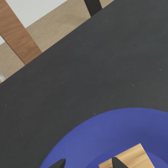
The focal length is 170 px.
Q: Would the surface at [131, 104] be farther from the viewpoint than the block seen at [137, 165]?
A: yep
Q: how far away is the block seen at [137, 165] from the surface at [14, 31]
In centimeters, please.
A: Somewhere around 137.7 centimeters.
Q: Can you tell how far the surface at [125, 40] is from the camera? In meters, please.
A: The depth is 0.406 meters.
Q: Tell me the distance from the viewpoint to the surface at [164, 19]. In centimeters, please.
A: About 39.9 centimeters from the camera.
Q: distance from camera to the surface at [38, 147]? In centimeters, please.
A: Depth: 28.3 centimeters.
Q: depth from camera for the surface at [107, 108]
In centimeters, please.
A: The depth is 27.9 centimeters.
